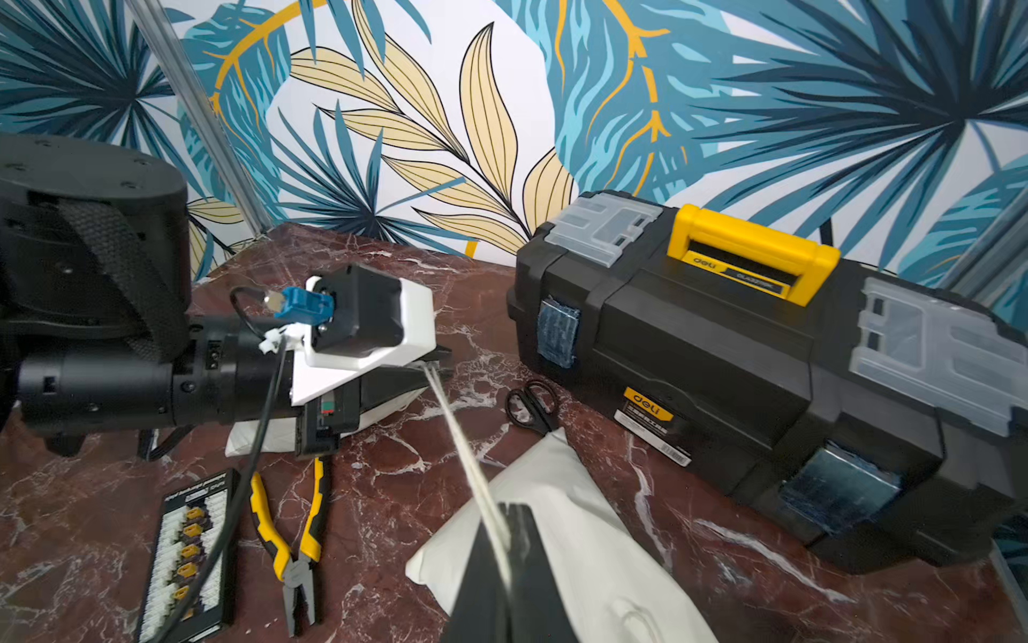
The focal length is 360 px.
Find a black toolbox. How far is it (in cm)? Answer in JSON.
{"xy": [830, 391], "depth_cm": 26.2}
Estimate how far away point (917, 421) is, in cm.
24.1
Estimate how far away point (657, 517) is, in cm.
37.3
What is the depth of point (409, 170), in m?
0.633
